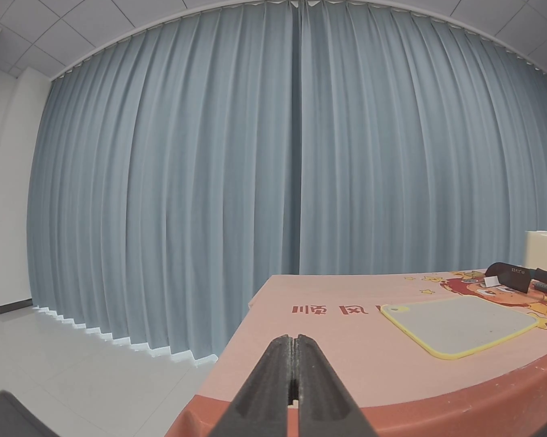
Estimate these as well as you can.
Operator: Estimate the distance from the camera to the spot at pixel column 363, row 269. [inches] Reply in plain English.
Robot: Looks like 44.4 in.
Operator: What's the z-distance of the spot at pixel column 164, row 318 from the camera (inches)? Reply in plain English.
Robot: Its depth is about 51.6 in.
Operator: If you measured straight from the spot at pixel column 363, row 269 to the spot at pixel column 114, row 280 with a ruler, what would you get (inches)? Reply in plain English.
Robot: roughly 69.6 in
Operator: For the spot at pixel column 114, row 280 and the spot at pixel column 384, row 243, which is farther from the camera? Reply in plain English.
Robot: The farther one is the spot at pixel column 114, row 280.
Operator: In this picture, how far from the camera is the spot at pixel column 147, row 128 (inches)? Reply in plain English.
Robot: 53.9 in or so.
